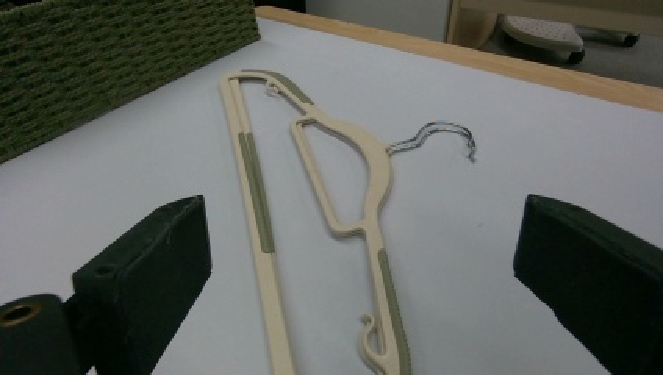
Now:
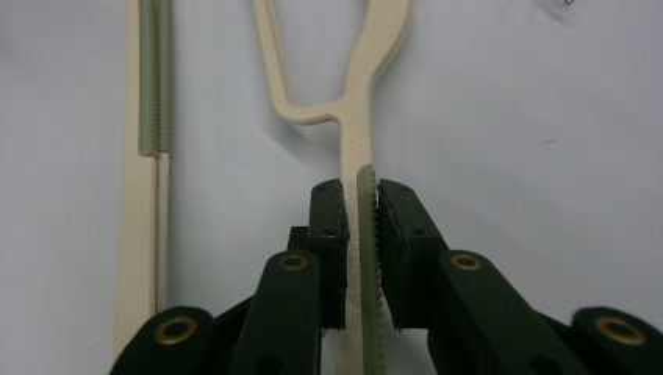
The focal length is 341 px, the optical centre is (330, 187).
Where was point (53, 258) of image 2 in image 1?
[213, 312]
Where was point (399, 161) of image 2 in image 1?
[399, 246]
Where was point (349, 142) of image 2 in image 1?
[370, 237]
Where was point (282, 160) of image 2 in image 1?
[334, 251]
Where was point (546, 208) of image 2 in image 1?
[484, 262]
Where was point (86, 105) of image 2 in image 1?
[222, 232]
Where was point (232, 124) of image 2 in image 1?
[304, 235]
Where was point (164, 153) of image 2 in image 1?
[274, 253]
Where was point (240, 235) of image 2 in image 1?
[316, 291]
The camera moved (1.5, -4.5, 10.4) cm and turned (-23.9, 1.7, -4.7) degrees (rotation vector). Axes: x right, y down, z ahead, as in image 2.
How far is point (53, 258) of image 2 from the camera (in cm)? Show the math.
Same point in image 1: (213, 312)
Lens distortion: small
Corrected for the turn = (213, 312) rotated by (23.9, -1.7, 4.7) degrees = (204, 155)
Shift in x = 204 − 53 = 151 px
Pixels from centre = 204 − 330 = -126 px
Depth = (focal length × move right − pixels from centre × move ahead) / shift = (341 × 1.5 − (-126) × 10.4) / 151 = (511.5 − (-1310.4)) / 151 = 1821.9 / 151 = 12.1 cm
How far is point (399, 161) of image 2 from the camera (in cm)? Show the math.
Same point in image 1: (399, 246)
Lens distortion: small
Corrected for the turn = (399, 246) rotated by (23.9, -1.7, 4.7) degrees = (390, 107)
Shift in y = 107 − 161 = -54 px
Pixels from centre = 107 − 187 = -80 px
Depth = (focal length × move down − pixels from centre × move ahead) / shift = (341 × (-4.5) − (-80) × 10.4) / (-54) = (-1534.5 − (-832)) / (-54) = -702.5 / (-54) = 13.0 cm
